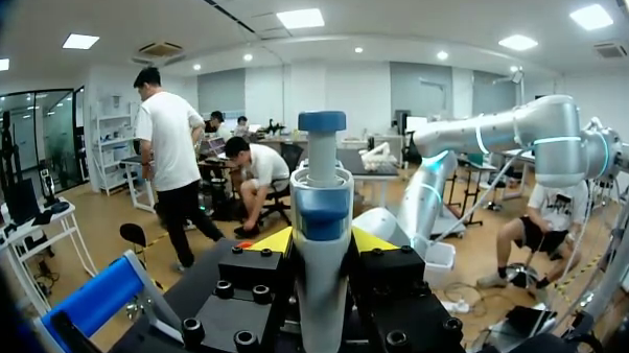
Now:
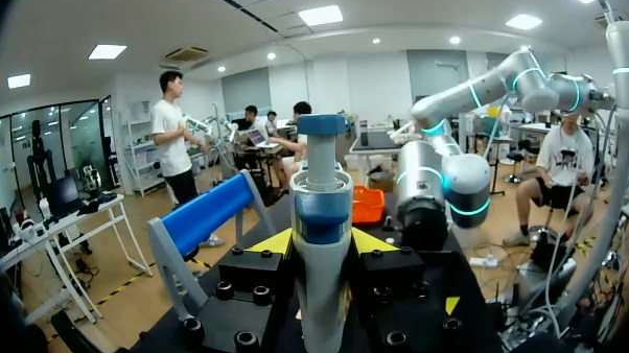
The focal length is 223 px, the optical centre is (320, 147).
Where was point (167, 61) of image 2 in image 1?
[140, 55]
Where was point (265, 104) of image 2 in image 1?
[240, 107]
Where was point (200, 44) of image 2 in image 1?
[174, 40]
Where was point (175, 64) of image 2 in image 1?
[148, 58]
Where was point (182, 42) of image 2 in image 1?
[155, 36]
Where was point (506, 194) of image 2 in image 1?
[484, 225]
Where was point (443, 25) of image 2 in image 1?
[431, 39]
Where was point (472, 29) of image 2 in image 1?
[462, 46]
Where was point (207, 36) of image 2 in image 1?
[180, 32]
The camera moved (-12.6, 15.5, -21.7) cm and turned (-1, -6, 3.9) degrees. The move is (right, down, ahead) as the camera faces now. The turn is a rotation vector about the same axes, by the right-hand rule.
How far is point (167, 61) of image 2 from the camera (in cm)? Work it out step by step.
Match in image 1: (140, 55)
Lens distortion: too large to triangulate
Depth ≈ 345.0 cm
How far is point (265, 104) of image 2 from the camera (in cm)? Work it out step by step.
Match in image 1: (240, 107)
Lens distortion: small
With the camera's turn undone = (240, 107) rotated by (1, 6, -3.9) degrees = (263, 109)
Disparity in y = 109 - 104 = 5 px, too small to triangulate
Depth ≈ 596.1 cm
